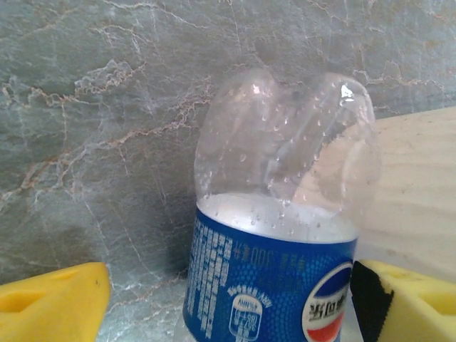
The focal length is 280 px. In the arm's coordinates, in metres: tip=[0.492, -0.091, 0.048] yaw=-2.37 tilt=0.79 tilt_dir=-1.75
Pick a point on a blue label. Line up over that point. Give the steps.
Blue label: pixel (261, 288)
Going straight down, the gripper lands at: (228, 275)
Offset right in the picture: about -0.004 m
Offset up in the picture: about 0.003 m
Picture right, in the arm's axes = (cos(yaw), sin(yaw)) = (cos(-2.37), sin(-2.37)) = (-0.717, -0.697)
Picture up, in the arm's axes = (-sin(yaw), cos(yaw)) = (0.697, -0.717)
Move = offset right * picture right + offset up * picture up = -0.004 * (-0.717, -0.697) + 0.003 * (0.697, -0.717) = (0.005, 0.001) m
Goal = tip + move = (0.492, -0.091) + (0.005, 0.001) = (0.497, -0.090) m
Distance to move = sqrt(0.005^2 + 0.001^2) = 0.005 m
Already lined up (within 0.02 m)? 0.005 < 0.02, so yes
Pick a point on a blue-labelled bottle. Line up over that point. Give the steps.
Blue-labelled bottle: pixel (273, 206)
Going straight down, the gripper lands at: (228, 275)
Offset right in the picture: about 0.002 m
Offset up in the picture: about 0.025 m
Picture right, in the arm's axes = (cos(yaw), sin(yaw)) = (cos(-2.37), sin(-2.37)) = (-0.717, -0.697)
Picture up, in the arm's axes = (-sin(yaw), cos(yaw)) = (0.697, -0.717)
Move = offset right * picture right + offset up * picture up = 0.002 * (-0.717, -0.697) + 0.025 * (0.697, -0.717) = (0.016, -0.019) m
Goal = tip + move = (0.492, -0.091) + (0.016, -0.019) = (0.508, -0.110) m
Distance to move = sqrt(0.016^2 + (-0.019)^2) = 0.025 m
Already lined up (within 0.02 m)? 0.025 >= 0.02, so no
